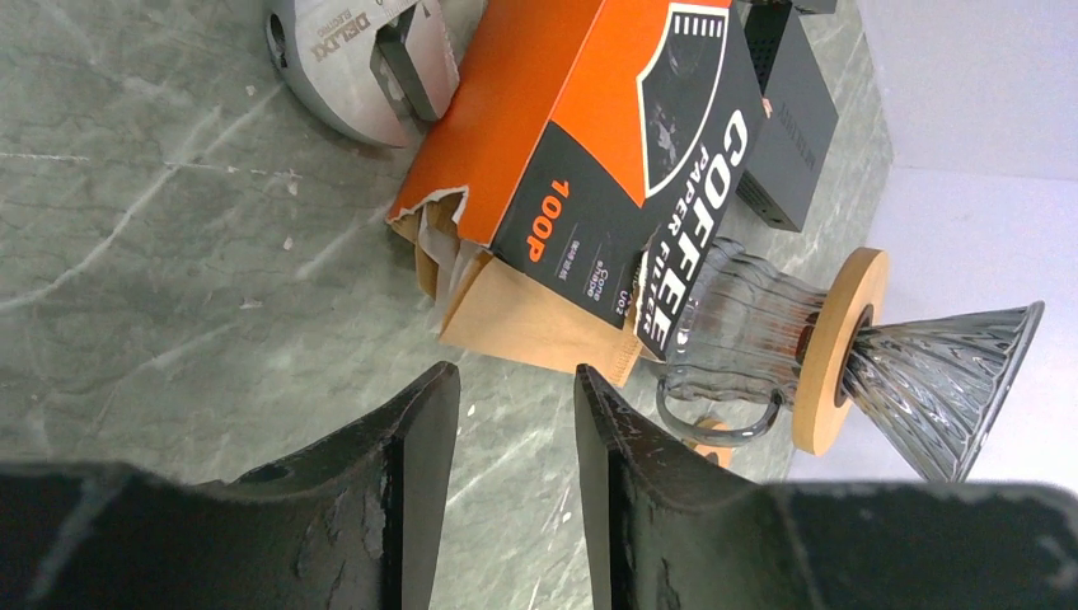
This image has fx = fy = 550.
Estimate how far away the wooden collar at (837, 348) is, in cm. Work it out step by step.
True size ≈ 11.1 cm
Edges: (803, 450), (872, 249)
Size in the image = √((872 − 803)² + (450 − 249)²) = 213 px
Distance from the camera = focal length × true size ÷ size in the image = 550 × 11.1 ÷ 213 = 28.7 cm
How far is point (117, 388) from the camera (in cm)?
13.8
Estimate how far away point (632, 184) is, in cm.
18.5
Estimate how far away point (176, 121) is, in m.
0.132
